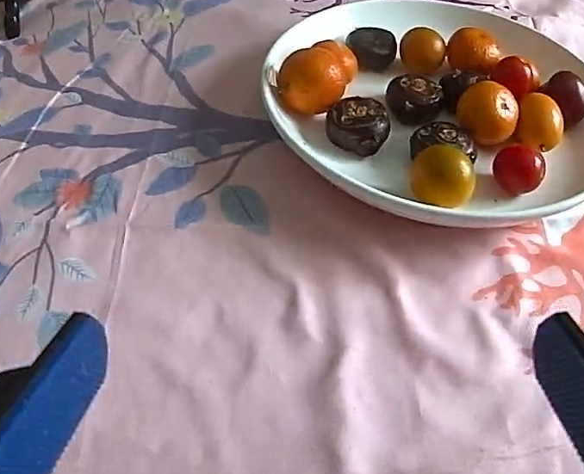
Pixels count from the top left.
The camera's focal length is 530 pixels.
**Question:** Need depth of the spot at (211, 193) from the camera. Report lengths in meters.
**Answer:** 0.316 meters

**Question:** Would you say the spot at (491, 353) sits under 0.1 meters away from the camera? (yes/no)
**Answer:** no

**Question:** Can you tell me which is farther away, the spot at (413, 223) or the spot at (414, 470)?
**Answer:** the spot at (413, 223)

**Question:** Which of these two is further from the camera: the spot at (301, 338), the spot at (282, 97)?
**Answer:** the spot at (282, 97)

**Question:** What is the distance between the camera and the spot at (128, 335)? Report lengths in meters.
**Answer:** 0.252 meters

